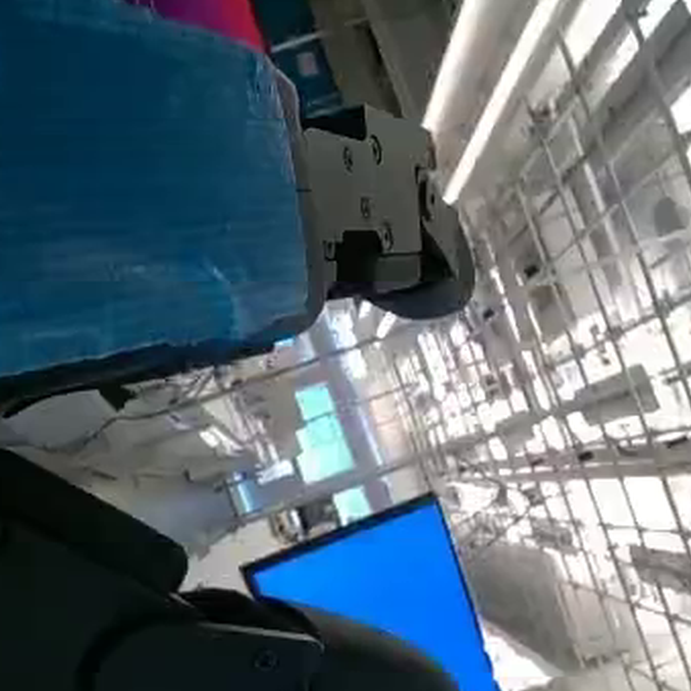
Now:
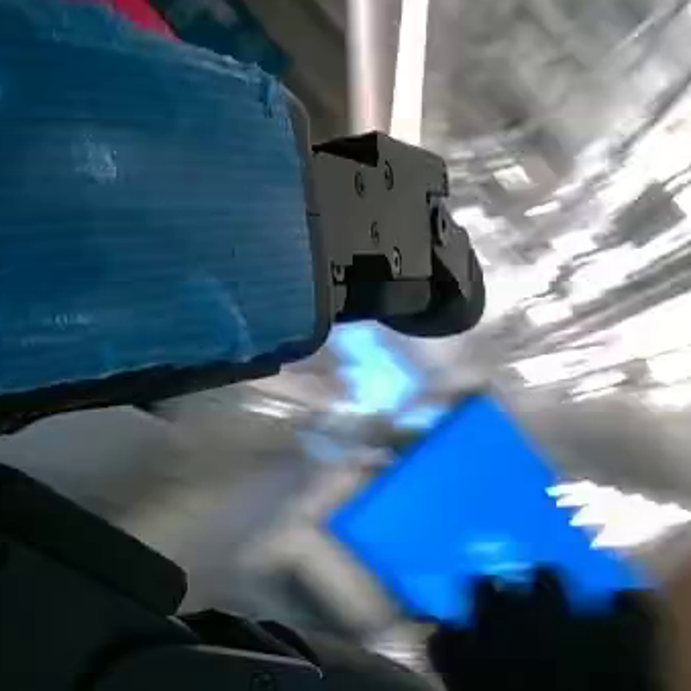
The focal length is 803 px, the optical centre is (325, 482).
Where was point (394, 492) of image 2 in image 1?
[321, 564]
